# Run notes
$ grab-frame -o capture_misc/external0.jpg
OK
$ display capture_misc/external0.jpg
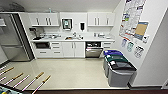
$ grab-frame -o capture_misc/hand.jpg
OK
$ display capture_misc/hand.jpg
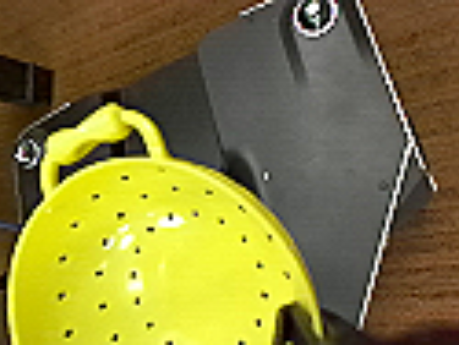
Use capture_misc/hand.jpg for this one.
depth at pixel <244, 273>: 14.6 centimetres
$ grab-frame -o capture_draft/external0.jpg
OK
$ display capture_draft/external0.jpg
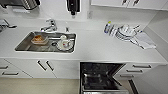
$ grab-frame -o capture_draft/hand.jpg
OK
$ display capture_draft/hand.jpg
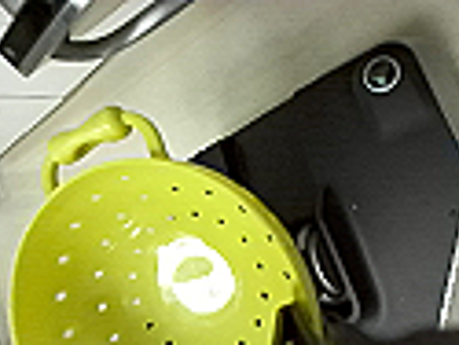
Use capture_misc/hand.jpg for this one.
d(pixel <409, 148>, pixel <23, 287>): 36.6 centimetres
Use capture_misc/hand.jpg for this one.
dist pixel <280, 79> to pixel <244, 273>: 33.8 centimetres
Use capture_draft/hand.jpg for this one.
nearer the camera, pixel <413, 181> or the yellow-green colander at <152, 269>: the yellow-green colander at <152, 269>
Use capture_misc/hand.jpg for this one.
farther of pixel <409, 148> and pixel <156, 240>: pixel <409, 148>
